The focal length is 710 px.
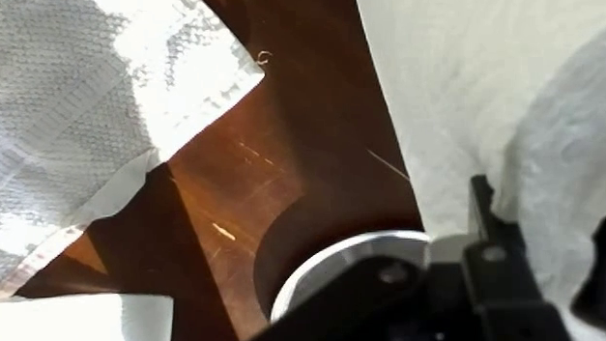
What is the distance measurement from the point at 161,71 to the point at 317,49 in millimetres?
98

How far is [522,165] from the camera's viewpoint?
129 millimetres

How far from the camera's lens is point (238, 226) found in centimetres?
53.1

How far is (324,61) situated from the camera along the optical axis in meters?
0.463

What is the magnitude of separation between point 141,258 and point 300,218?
11.9 cm

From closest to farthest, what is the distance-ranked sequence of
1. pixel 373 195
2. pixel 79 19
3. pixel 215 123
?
pixel 79 19, pixel 215 123, pixel 373 195

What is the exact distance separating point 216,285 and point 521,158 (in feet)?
1.487

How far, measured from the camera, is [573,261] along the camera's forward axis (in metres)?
0.139

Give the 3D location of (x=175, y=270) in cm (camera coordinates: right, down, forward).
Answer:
(-9.3, 7.5, 55.2)

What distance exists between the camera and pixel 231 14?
1.464 feet

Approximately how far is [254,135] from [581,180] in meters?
0.371

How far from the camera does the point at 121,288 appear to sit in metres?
0.560

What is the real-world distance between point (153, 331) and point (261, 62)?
24.1 centimetres

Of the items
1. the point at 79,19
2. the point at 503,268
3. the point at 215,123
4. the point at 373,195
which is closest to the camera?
the point at 503,268

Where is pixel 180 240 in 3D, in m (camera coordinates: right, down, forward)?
(-0.087, 0.050, 0.537)

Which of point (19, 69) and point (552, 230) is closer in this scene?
point (552, 230)

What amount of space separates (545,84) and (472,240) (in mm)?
38

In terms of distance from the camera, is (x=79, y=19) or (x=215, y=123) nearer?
(x=79, y=19)

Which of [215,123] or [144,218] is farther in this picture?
[144,218]

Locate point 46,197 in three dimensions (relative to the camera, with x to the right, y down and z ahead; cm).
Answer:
(-17.0, 1.8, 51.2)

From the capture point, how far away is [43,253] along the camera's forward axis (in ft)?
1.762

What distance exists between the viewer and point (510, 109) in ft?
0.425

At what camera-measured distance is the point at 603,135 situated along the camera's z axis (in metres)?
0.126
